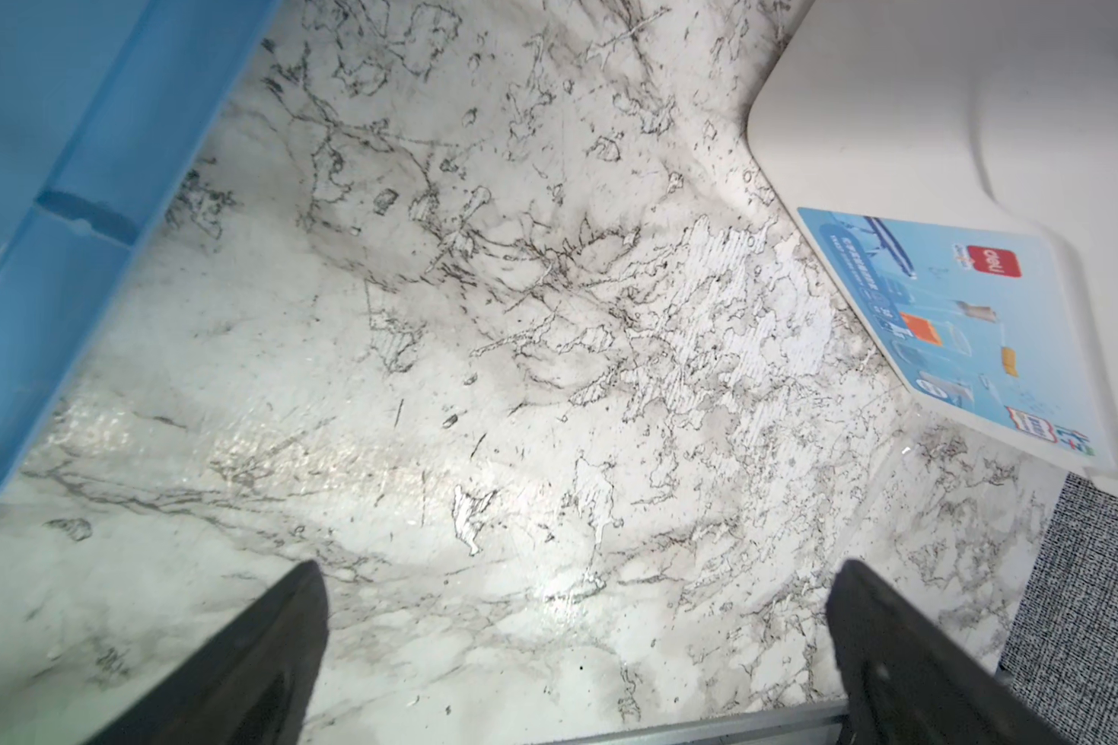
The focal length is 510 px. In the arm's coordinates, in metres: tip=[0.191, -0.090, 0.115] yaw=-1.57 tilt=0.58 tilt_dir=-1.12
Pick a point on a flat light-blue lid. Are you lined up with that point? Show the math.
Flat light-blue lid: at (21, 109)
Going straight down, the gripper lands at: (414, 388)
Offset right in the image ≈ -0.086 m
Offset up in the image ≈ 0.085 m
Image right, in the arm's axes = (cos(yaw), sin(yaw)) = (cos(-1.57), sin(-1.57)) = (0.001, -1.000)
Image up, in the arm's axes = (-sin(yaw), cos(yaw)) = (1.000, 0.001)
Move = offset right × image right + offset up × image up = -0.086 × (0.001, -1.000) + 0.085 × (1.000, 0.001) = (0.085, 0.086) m
Target = tip + move = (0.191, -0.090) + (0.085, 0.086) = (0.276, -0.004) m
Length of the move = √(0.085² + 0.086²) = 0.121 m
Lined up (within 0.02 m)? 0.121 ≥ 0.02, so no
